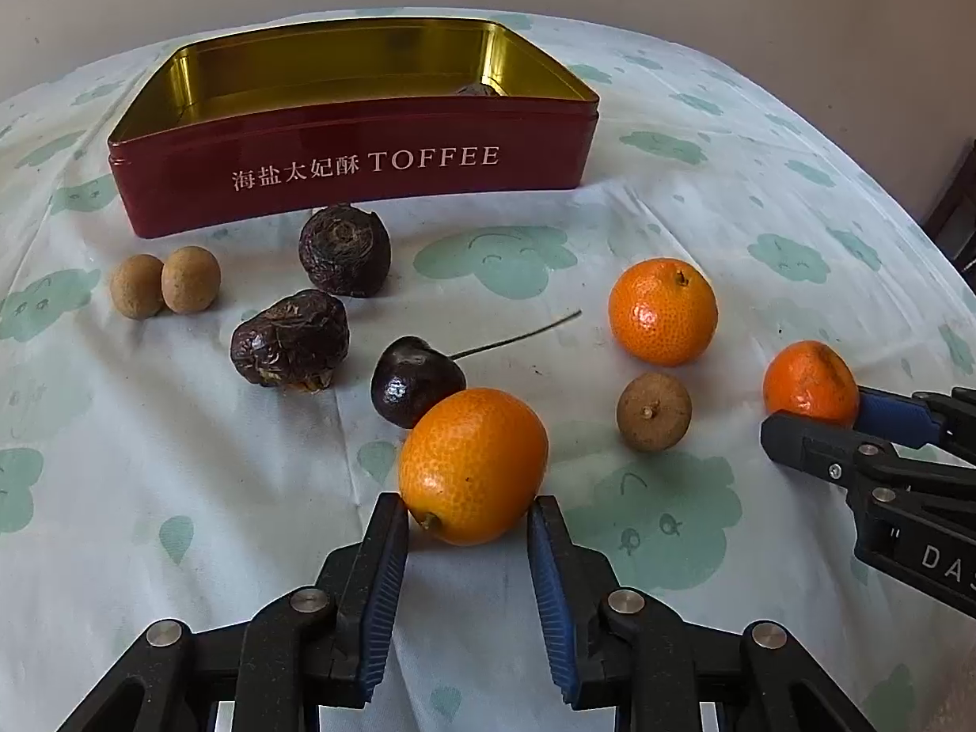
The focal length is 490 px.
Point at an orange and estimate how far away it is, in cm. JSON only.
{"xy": [472, 461], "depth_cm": 10.7}
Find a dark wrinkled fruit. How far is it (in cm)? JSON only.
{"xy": [297, 340], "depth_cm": 12.8}
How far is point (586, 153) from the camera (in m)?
0.227
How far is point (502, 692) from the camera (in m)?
0.103
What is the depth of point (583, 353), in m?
0.172
